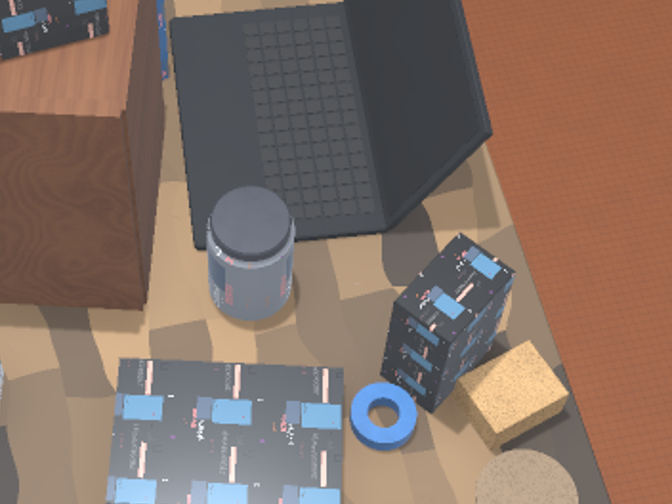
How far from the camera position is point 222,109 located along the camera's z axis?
1681 mm

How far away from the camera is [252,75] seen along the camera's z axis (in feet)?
5.59

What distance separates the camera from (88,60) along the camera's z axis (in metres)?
1.29

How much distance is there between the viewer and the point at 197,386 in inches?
58.73

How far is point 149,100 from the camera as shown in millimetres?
1481

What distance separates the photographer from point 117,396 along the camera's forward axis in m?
1.48

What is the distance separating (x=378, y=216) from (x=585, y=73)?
3.995ft

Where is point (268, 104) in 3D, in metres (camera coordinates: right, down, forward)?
(-0.075, -0.164, 1.688)

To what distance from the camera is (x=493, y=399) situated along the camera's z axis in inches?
58.76

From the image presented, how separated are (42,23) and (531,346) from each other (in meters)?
0.58

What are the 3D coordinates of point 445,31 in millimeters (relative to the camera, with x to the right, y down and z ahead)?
(111, -225, 1567)

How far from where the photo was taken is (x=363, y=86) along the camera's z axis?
66.84 inches

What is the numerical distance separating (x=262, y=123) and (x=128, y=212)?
0.32 meters

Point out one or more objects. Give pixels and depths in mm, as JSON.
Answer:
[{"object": "laptop", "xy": [336, 94], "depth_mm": 1699}, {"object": "book", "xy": [228, 441], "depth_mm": 1465}]
